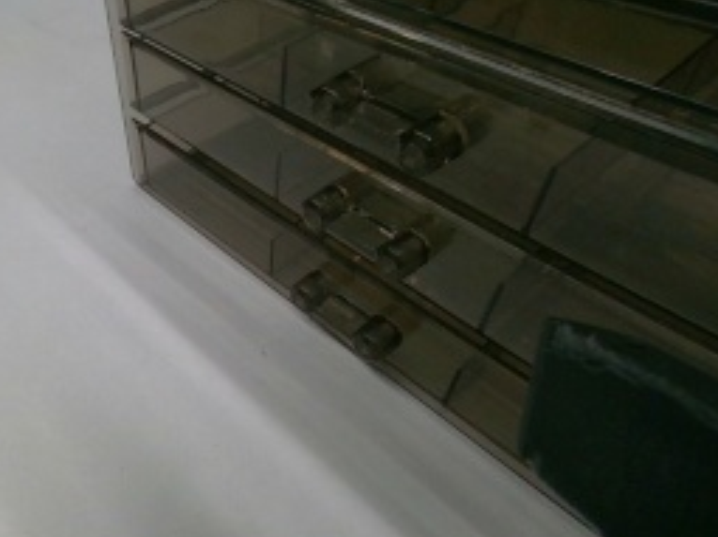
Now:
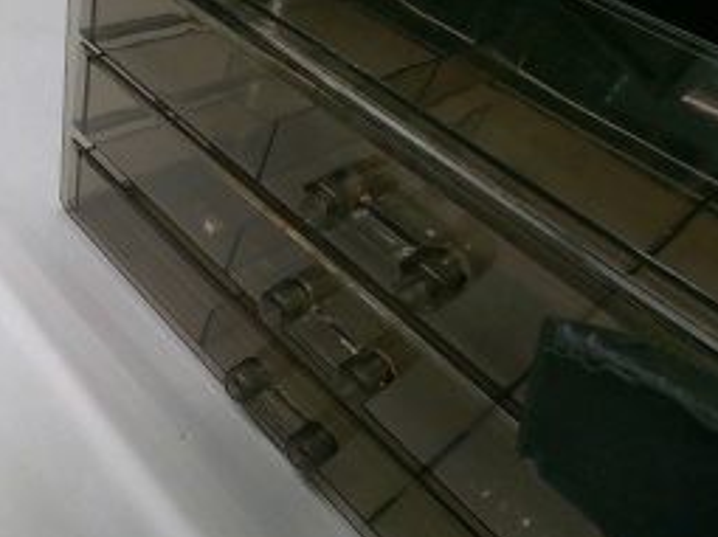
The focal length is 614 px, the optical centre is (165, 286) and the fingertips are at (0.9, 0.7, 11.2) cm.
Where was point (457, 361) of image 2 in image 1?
[472, 216]
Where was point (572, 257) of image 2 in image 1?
[566, 100]
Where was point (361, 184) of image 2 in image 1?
[363, 81]
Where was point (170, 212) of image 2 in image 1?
[230, 165]
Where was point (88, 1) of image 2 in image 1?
out of view
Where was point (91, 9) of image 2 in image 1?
[125, 0]
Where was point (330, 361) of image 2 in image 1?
[368, 246]
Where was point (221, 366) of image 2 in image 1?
[288, 287]
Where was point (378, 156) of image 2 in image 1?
[372, 52]
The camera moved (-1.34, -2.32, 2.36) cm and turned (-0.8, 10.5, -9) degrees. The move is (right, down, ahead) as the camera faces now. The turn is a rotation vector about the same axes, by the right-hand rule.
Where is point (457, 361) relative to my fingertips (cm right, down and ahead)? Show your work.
Same point in image 1: (472, 216)
Lens distortion: small
With the camera's turn undone = (472, 216) rotated by (0.8, -10.5, 9) degrees = (350, 250)
Disparity in y = 250 − 361 = -111 px
Pixels from centre = 250 − 286 = -36 px
Depth = (focal length × move down − pixels from centre × move ahead) ÷ disparity = (614 × (-2.32) − (-36) × 2.36) ÷ (-111) = (-1424.48 − (-84.96)) ÷ (-111) = -1339.52 ÷ (-111) = 12.1 cm
Right of the camera = (x − centre x) × depth ÷ focal length = (457 − 165) × 12.1 ÷ 614 = 5.8 cm
Down from the camera = (y − centre y) × depth ÷ focal length = (361 − 286) × 12.1 ÷ 614 = 1.5 cm
Offset = (right, down, depth) − fingertips = (5.8, 1.5, 12.1) − (0.9, 0.7, 11.2) = (4.9, 0.8, 0.9) cm
If I closed now, would that point be between the fingertips? maybe
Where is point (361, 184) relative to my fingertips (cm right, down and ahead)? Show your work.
Same point in image 1: (363, 81)
Lens distortion: small
With the camera's turn undone = (363, 81) rotated by (0.8, -10.5, 9) degrees = (274, 104)
Disparity in x = 274 − 361 = -87 px
Pixels from centre = 274 − 165 = 109 px
Depth = (focal length × move right − pixels from centre × move ahead) ÷ disparity = (614 × (-1.34) − 109 × 2.36) ÷ (-87) = (-822.76 − 257.24) ÷ (-87) = -1080 ÷ (-87) = 12.4 cm
Right of the camera = (x − centre x) × depth ÷ focal length = (361 − 165) × 12.4 ÷ 614 = 4.0 cm
Down from the camera = (y − centre y) × depth ÷ focal length = (184 − 286) × 12.4 ÷ 614 = -2.1 cm
Offset = (right, down, depth) − fingertips = (4.0, -2.1, 12.4) − (0.9, 0.7, 11.2) = (3.1, -2.8, 1.2) cm
If I closed now, would that point be between the fingertips? no
